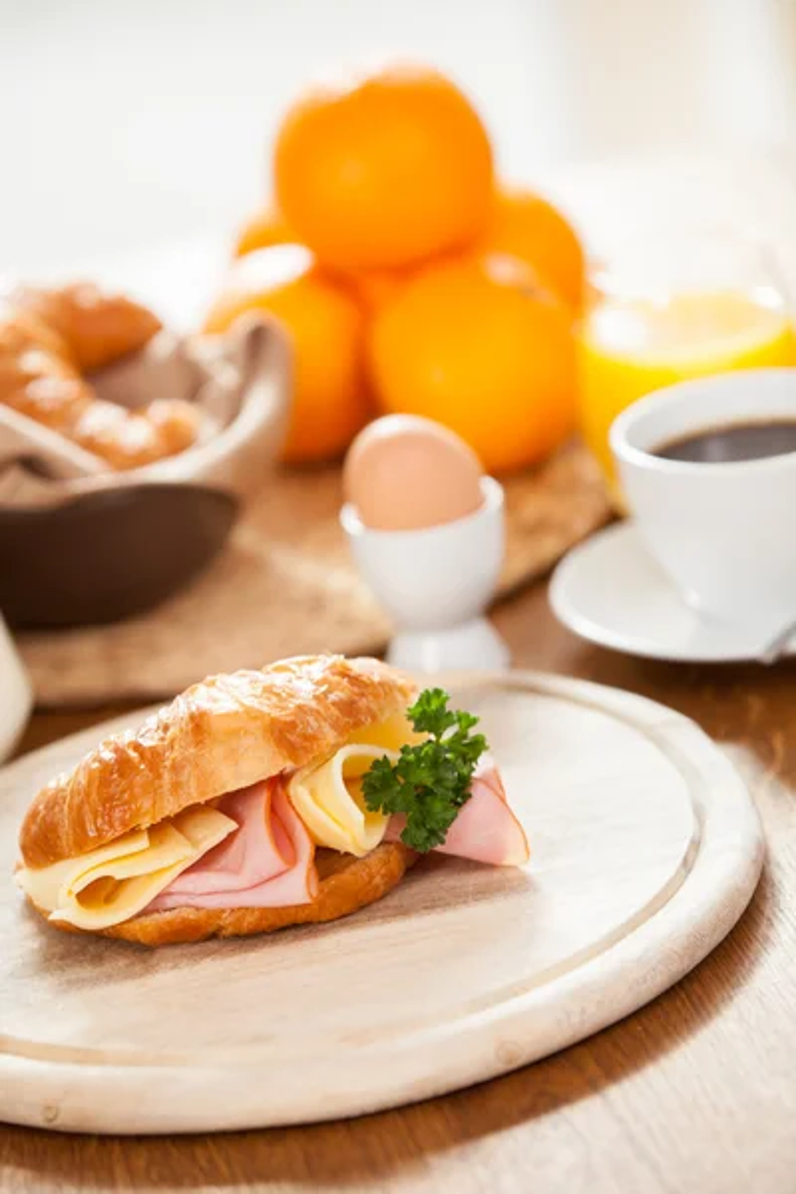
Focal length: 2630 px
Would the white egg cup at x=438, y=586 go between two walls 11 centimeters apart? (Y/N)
Y
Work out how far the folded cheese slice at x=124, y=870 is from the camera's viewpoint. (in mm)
711 millimeters
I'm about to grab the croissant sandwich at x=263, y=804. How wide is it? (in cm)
7.0 centimeters
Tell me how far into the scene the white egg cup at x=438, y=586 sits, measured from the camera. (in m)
0.871 meters
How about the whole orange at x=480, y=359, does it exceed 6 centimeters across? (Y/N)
Y
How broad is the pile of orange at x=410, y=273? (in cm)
16.7 centimeters
